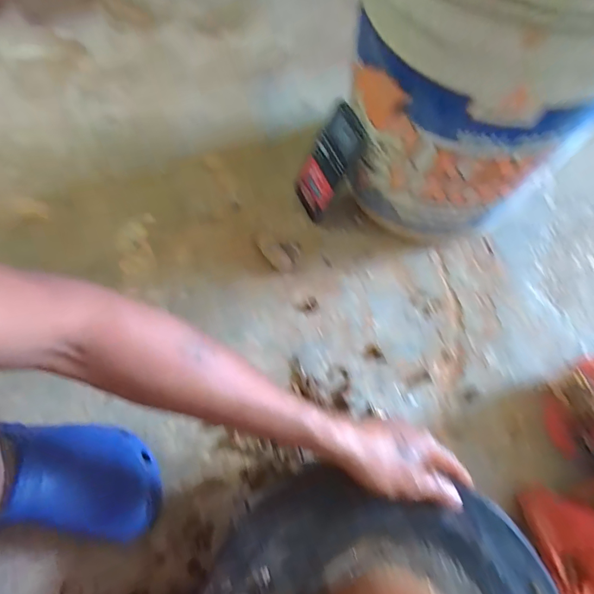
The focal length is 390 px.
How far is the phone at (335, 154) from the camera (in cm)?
53.6
